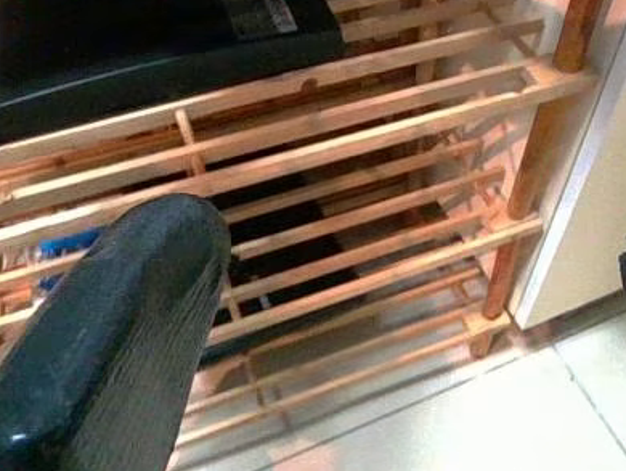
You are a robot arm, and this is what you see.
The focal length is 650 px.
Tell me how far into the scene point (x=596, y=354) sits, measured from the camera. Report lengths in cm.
82.6 cm.
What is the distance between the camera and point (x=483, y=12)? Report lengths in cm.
54.8 cm.
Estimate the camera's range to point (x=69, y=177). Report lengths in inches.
16.5 in.
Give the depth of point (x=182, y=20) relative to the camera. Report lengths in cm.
44.2 cm.
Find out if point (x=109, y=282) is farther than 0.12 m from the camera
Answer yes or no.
No.
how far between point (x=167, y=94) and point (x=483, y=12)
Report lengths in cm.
28.7 cm.
